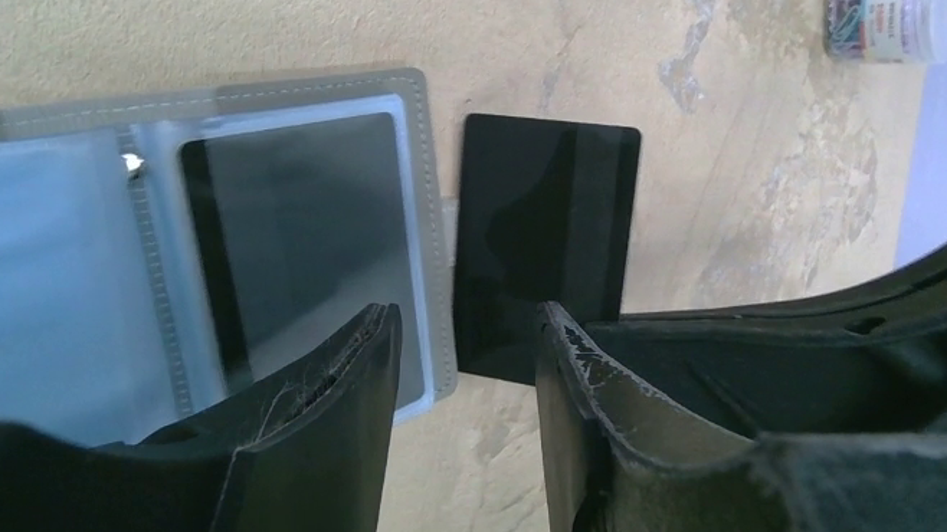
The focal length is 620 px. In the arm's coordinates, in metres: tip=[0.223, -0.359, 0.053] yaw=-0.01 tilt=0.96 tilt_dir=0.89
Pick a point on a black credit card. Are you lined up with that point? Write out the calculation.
Black credit card: at (546, 170)
Spot straight below the gripper: (371, 282)
Error right in the image ≈ 0.044 m
Error up in the image ≈ 0.032 m
Image right, in the arm's axes = (cos(yaw), sin(yaw)) = (cos(-0.01), sin(-0.01)) = (1.000, -0.010)
Image up, in the arm's axes = (-sin(yaw), cos(yaw)) = (0.010, 1.000)
Move = error right · image right + error up · image up = 0.044 · (1.000, -0.010) + 0.032 · (0.010, 1.000) = (0.044, 0.032) m
New position = tip + move = (0.223, -0.359) + (0.044, 0.032) = (0.267, -0.327) m
Length of the move = √(0.044² + 0.032²) = 0.054 m
Lined up (within 0.02 m)? 0.054 ≥ 0.02, so no
